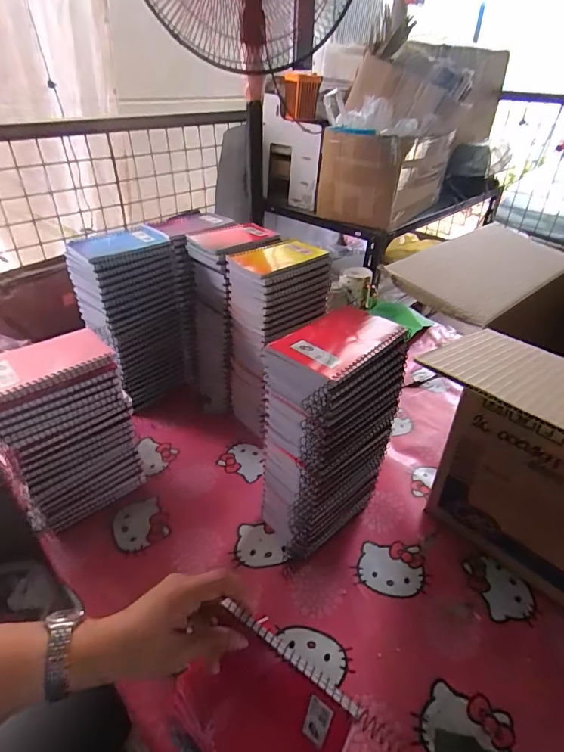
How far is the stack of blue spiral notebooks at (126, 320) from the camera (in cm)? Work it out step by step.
Endpoints: (113, 231), (148, 405)
Actual size ≈ 30.7 cm
Size in pixels = √((148 - 113)² + (405 - 231)²) = 177 px
Focal length ≈ 420 px
Distance from the camera = focal length · actual size / size in pixels = 420 · 30.7 / 177 = 72.8 cm
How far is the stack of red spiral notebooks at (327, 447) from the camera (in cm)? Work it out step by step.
Endpoints: (331, 311), (328, 541)
Actual size ≈ 27.0 cm
Size in pixels = √((331 - 328)² + (541 - 311)²) = 230 px
Distance from the camera = focal length · actual size / size in pixels = 420 · 27.0 / 230 = 49.3 cm
